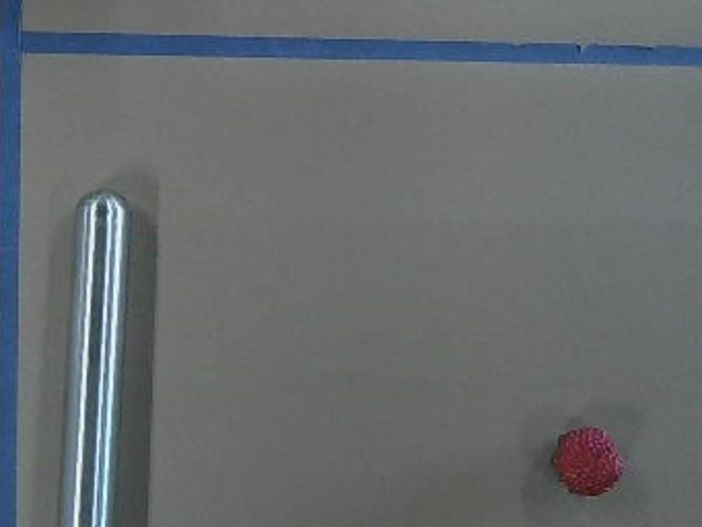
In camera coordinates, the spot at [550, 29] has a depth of 453 mm.
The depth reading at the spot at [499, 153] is 452 mm.
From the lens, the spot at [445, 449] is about 452 mm away.
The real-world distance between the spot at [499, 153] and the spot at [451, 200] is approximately 32 mm.
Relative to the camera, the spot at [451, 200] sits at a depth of 449 mm.
